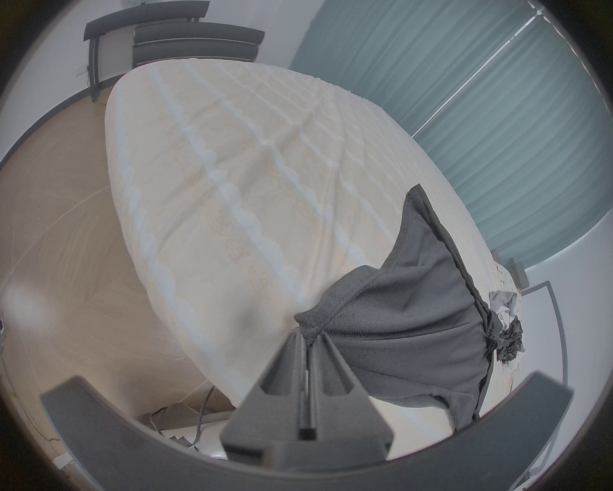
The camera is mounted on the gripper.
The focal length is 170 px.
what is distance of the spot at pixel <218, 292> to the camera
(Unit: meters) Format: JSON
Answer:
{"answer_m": 0.099}
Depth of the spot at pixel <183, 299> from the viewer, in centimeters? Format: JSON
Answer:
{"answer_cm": 9.0}
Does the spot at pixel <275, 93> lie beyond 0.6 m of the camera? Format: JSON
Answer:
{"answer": false}
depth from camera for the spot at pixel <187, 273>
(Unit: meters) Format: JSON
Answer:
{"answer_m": 0.096}
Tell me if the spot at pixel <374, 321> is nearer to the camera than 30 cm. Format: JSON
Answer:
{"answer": true}
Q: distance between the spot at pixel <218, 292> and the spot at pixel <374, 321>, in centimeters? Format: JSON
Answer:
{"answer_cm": 12.2}
